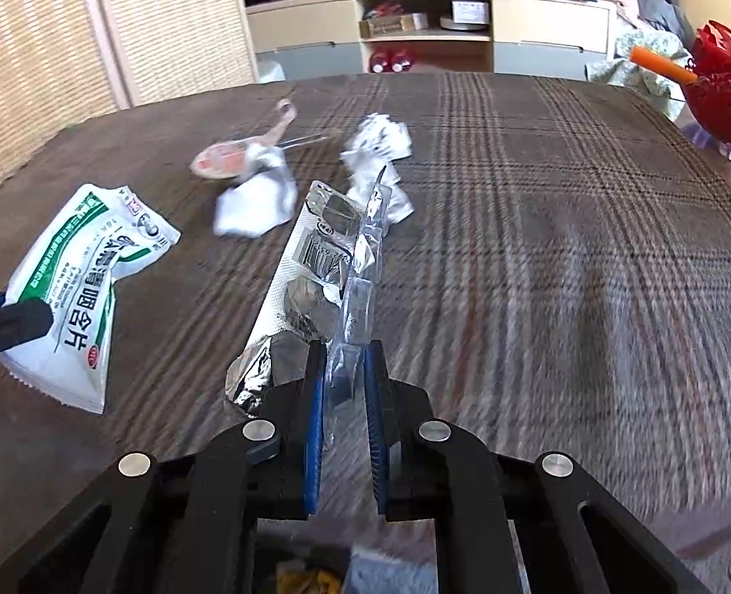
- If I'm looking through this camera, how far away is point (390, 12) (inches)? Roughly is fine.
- 50 in
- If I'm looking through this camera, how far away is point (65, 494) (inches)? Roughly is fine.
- 5 in
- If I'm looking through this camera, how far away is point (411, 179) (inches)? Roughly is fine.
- 11 in
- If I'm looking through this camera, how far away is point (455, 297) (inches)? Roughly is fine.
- 8 in
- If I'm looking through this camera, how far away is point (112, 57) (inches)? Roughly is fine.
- 24 in
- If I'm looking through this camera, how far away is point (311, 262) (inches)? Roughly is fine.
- 6 in
